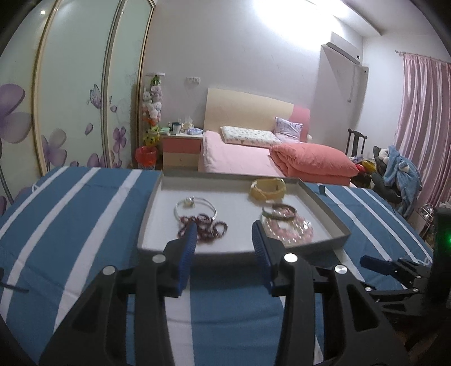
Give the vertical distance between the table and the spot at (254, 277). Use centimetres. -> Its height is 0.0 cm.
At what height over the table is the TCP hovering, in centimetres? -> The drop is 9.6 cm.
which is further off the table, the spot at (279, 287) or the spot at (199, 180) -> It's the spot at (279, 287).
